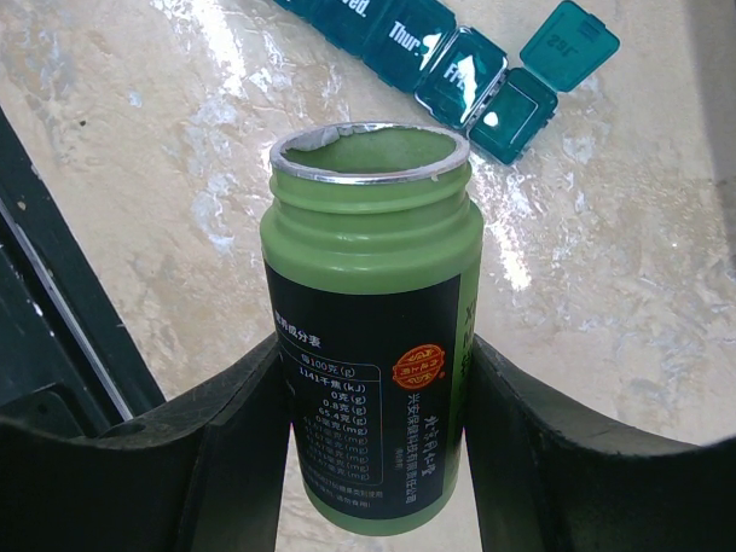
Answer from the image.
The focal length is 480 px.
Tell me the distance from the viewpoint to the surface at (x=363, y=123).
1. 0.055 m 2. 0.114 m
2
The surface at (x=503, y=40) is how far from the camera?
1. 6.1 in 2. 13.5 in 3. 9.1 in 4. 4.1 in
3
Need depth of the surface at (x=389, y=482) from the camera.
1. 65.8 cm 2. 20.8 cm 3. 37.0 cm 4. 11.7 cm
4
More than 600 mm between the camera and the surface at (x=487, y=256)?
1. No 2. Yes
1
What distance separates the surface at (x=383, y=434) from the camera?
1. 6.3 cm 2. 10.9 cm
2
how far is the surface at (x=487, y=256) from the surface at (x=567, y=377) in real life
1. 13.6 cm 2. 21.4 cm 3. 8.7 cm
3
